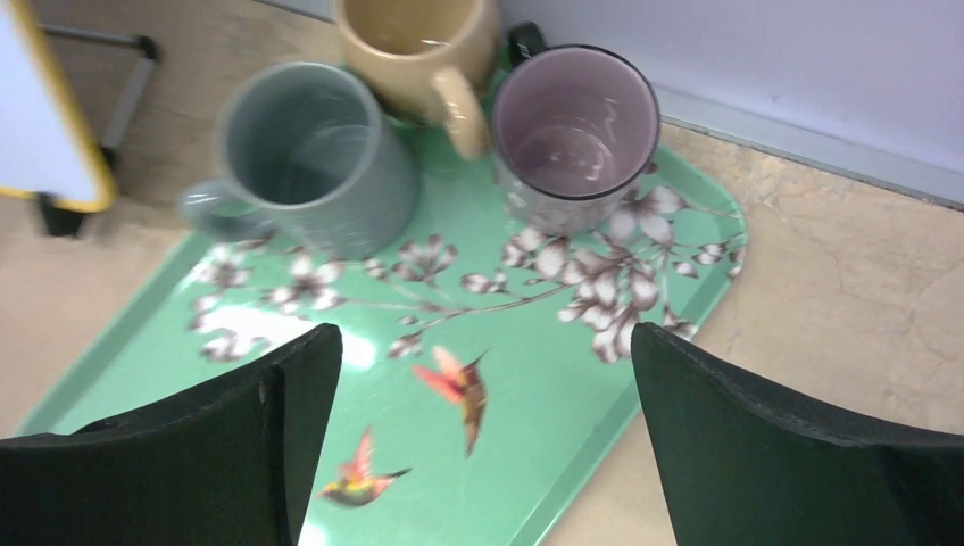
From the camera's view, the hand is located, with respect to the green tray @ column 530, row 302, on the left.
Horizontally, the mug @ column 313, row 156 falls on this side of the gripper in the photo: left
Looking at the image, the mug is positioned relative to the green tray @ column 530, row 302 in this vertical direction: up.
